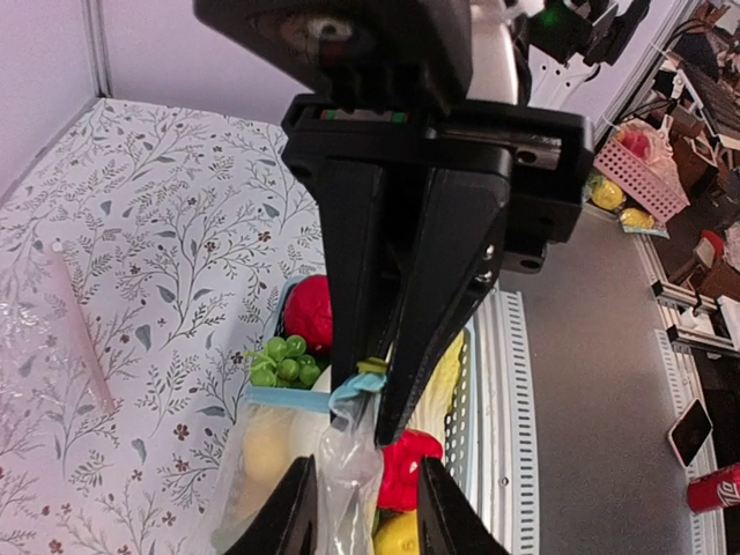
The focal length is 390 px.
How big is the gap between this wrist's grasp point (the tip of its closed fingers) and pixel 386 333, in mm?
50

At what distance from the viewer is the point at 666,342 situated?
60.6 cm

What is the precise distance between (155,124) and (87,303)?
37.4 cm

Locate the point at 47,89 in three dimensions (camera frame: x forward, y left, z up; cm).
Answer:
(49.9, 57.6, 33.1)

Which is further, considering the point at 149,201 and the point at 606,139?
the point at 606,139

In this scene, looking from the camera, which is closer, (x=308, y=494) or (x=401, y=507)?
(x=308, y=494)

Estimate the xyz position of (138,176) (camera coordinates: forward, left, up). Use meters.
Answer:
(0.534, 0.355, 0.150)

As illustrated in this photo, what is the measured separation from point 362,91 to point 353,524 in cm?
11.3

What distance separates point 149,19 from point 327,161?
74.8 centimetres

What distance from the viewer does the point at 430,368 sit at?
118 millimetres

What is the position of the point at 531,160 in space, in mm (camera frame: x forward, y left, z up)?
(106, -48, 33)

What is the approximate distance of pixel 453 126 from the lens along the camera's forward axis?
0.107 meters

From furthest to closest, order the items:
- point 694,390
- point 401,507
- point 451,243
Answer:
point 694,390 > point 401,507 > point 451,243

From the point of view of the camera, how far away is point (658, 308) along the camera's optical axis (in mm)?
658

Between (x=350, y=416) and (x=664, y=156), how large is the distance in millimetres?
1006

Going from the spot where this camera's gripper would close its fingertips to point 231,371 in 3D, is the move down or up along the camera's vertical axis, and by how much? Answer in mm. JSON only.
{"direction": "down", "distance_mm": 58}

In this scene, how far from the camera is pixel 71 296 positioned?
0.399 metres

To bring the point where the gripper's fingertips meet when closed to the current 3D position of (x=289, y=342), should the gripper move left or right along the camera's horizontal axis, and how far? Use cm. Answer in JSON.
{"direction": "left", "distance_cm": 6.5}

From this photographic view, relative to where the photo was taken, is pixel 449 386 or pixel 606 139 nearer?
pixel 449 386

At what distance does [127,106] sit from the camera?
62.8 cm

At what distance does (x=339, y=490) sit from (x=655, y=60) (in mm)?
794

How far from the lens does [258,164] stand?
1.992ft

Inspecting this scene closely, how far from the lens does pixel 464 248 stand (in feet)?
0.317

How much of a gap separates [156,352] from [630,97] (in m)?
0.862

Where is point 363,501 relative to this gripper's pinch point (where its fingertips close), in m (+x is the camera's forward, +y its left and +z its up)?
(0.010, 0.001, -0.016)

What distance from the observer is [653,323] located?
2.056 feet

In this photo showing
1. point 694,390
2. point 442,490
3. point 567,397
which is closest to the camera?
point 442,490
